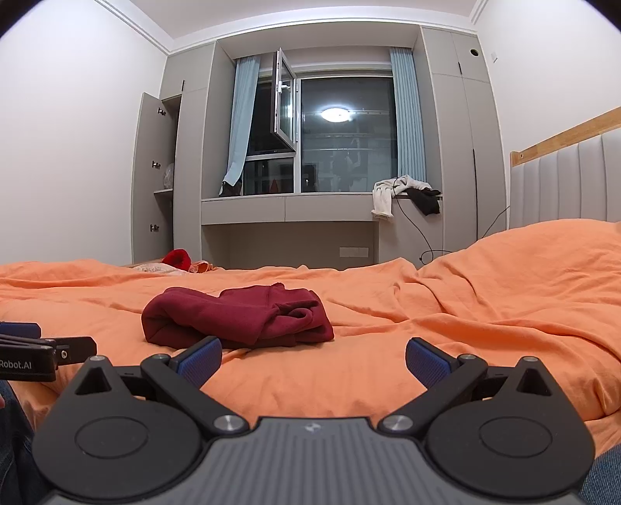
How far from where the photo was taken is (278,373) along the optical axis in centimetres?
26.7

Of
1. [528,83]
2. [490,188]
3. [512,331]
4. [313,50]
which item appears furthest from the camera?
[313,50]

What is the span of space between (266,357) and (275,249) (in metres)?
2.268

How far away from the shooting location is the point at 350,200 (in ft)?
6.318

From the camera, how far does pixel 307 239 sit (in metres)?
2.490

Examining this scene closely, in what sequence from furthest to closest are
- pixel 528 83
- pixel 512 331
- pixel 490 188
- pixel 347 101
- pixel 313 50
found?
pixel 347 101
pixel 313 50
pixel 490 188
pixel 528 83
pixel 512 331

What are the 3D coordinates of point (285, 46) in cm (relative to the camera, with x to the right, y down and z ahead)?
(-26.8, -211.9, 209.1)

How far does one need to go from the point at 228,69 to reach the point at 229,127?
2.039ft

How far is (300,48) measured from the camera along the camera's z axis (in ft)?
6.989

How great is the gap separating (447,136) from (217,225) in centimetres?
196.2

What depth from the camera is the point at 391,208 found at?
74.12 inches

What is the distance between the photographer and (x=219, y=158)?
2.271m

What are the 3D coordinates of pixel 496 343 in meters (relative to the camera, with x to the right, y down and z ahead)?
(0.226, 0.088, 0.297)

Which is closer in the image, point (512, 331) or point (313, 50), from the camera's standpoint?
point (512, 331)

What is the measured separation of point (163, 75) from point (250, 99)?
35.85 inches

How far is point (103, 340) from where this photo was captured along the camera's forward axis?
292mm

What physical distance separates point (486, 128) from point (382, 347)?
2.194 meters

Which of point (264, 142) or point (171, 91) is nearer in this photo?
point (171, 91)

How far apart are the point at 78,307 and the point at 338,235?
7.185ft

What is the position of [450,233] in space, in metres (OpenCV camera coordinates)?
(0.960, -0.269, 1.865)

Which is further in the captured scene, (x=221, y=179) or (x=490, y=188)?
(x=221, y=179)

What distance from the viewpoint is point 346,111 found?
261.2 centimetres

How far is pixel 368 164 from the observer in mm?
2678
